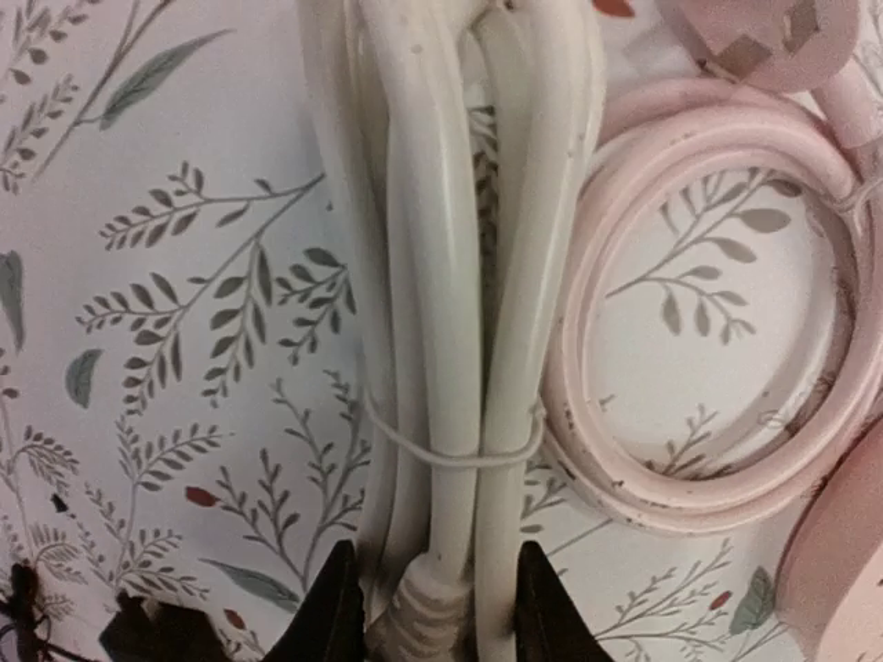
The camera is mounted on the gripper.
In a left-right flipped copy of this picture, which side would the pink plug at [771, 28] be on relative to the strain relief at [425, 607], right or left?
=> left
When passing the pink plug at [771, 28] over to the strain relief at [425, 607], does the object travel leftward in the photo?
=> yes
